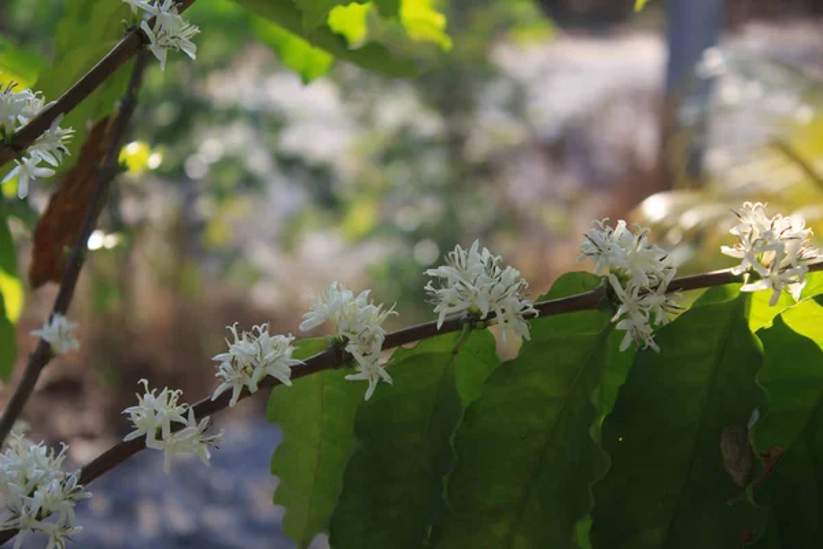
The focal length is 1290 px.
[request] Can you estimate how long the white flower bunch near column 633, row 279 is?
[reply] Probably 63 millimetres.
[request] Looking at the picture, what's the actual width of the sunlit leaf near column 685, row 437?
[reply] 68 millimetres or so.
